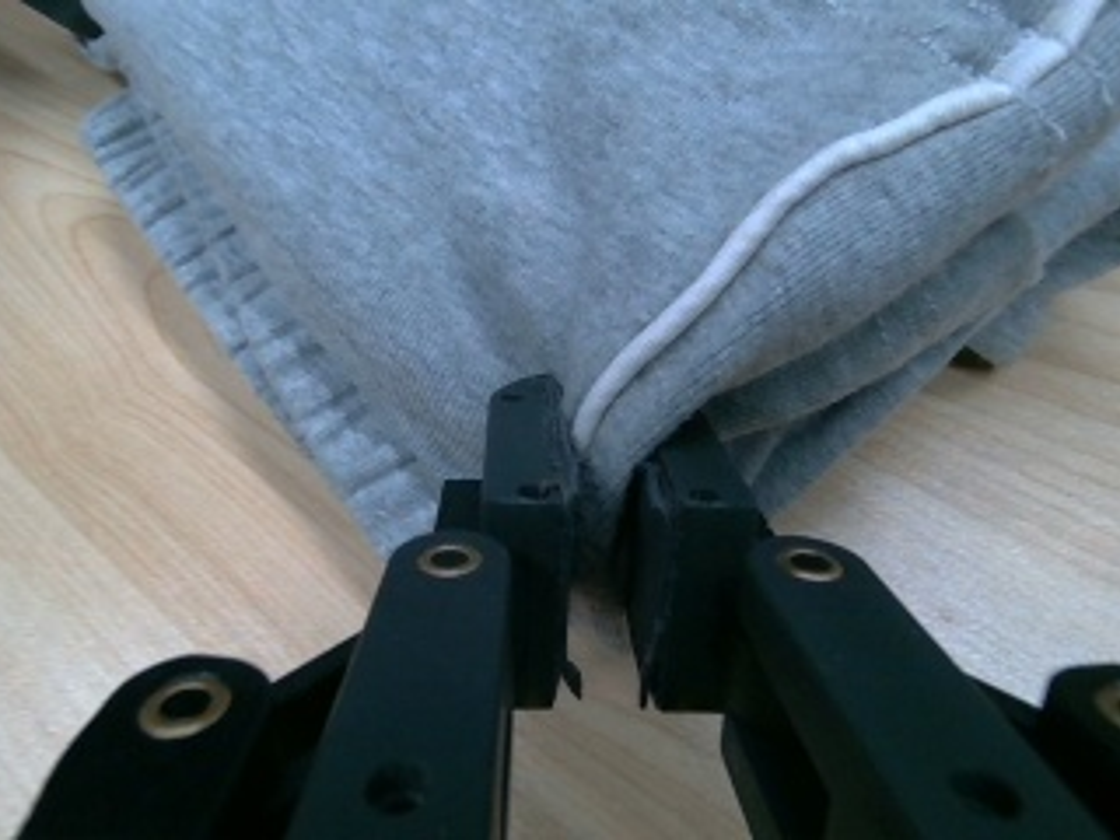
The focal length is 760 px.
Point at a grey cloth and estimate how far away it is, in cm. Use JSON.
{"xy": [698, 204], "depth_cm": 8.5}
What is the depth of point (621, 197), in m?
0.091
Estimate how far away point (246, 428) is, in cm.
14.4
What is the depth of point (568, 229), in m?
0.094
